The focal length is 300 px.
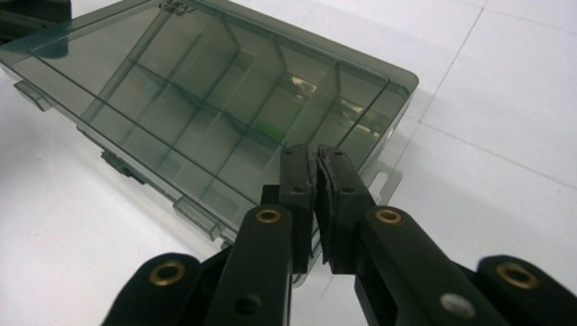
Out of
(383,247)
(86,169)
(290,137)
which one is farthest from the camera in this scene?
(86,169)

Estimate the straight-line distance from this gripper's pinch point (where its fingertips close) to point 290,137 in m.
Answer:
0.072

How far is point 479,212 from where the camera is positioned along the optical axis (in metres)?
0.182

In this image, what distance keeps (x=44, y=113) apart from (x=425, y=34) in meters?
0.346

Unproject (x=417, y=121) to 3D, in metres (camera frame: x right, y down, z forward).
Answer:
(0.090, -0.029, 0.206)

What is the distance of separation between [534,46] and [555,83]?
30mm

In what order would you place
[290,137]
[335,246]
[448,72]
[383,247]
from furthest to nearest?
[448,72]
[290,137]
[335,246]
[383,247]

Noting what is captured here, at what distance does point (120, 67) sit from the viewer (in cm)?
21.2

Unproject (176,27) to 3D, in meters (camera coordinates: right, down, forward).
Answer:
(-0.086, -0.104, 0.226)

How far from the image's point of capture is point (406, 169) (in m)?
0.199

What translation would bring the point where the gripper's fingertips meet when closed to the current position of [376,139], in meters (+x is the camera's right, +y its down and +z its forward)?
(0.040, -0.020, 0.051)

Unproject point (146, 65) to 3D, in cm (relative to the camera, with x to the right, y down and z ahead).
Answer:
(-10.5, -7.2, 21.7)

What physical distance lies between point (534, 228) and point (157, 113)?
0.831 feet

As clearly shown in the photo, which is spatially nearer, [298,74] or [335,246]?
[335,246]

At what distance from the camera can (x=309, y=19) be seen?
248 millimetres

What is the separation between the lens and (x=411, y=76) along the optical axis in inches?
6.65

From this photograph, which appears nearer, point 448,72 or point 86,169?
point 448,72

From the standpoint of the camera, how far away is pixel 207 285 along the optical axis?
6.1 cm

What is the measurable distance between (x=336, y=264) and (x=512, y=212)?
15.5 cm

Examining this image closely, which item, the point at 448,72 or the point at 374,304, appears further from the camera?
the point at 448,72

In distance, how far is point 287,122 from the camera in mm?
223

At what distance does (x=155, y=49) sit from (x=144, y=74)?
0.022 metres

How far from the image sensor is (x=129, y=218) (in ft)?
0.761

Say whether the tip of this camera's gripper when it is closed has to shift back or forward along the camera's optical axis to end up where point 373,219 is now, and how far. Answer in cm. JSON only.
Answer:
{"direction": "back", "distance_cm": 4.1}

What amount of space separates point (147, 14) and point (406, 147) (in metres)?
0.216

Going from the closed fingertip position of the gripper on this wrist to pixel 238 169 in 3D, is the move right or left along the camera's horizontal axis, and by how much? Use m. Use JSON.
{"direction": "left", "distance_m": 0.045}

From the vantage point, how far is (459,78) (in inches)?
8.18
